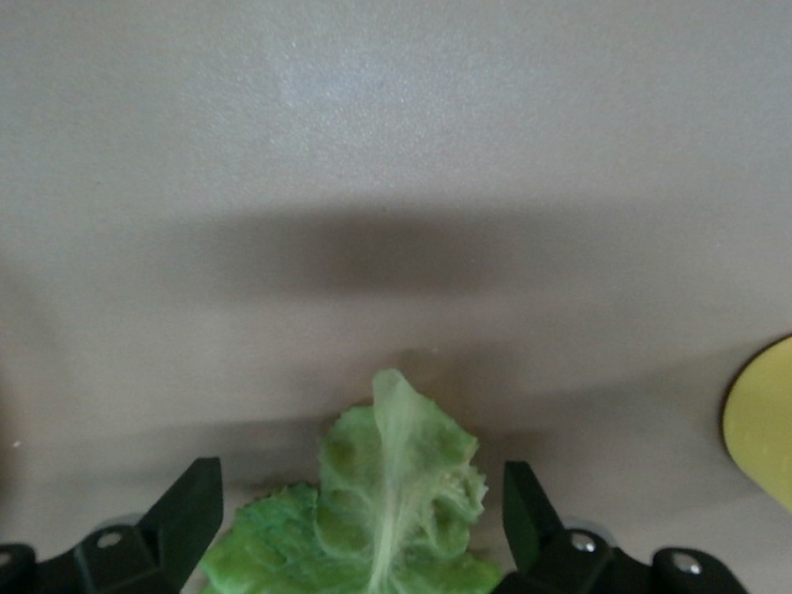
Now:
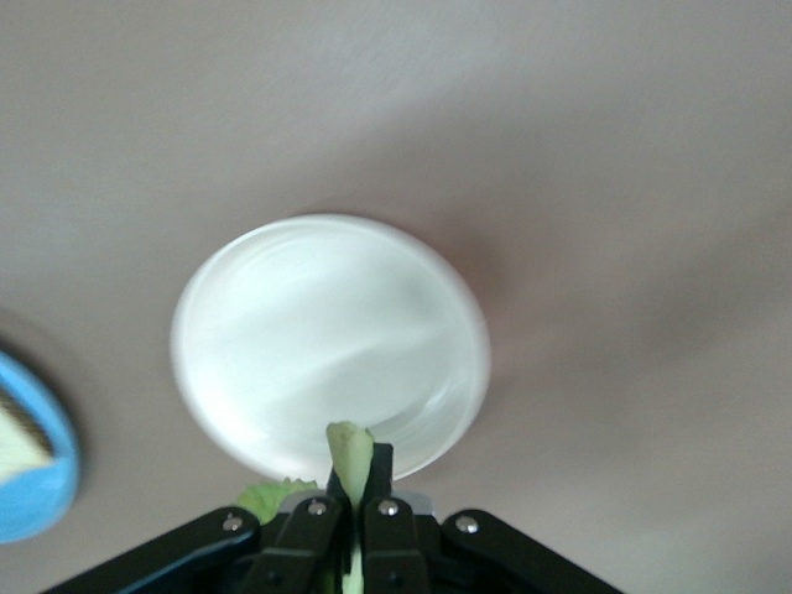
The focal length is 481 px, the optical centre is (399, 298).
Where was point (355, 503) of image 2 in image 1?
on the gripper
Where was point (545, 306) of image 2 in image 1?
[125, 455]
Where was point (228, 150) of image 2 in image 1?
out of view
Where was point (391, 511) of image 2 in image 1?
on the gripper
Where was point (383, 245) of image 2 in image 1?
out of view
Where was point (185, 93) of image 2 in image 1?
out of view
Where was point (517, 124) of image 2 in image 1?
[121, 131]
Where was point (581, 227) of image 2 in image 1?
[203, 345]
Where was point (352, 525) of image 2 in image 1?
on the gripper
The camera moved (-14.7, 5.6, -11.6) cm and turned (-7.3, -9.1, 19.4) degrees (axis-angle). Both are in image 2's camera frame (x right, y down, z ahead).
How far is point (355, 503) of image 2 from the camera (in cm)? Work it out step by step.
In image 1: it moves with the camera, so can't triangulate
Estimated depth ≈ 12.9 cm
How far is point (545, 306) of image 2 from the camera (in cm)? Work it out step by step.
In image 1: (125, 455)
Lens distortion: small
Without the rotation = (125, 455) rotated by (7.3, 9.1, -19.4) degrees = (275, 444)
Parallax in x = 275 - 545 = -270 px
Pixels from centre = 275 - 399 = -124 px
Depth = (focal length · move right - pixels from centre · move ahead) / parallax = (481 · (-14.7) - (-124) · (-11.6)) / (-270) = (-7070.7 - 1438.4) / (-270) = -8509.1 / (-270) = 31.5 cm
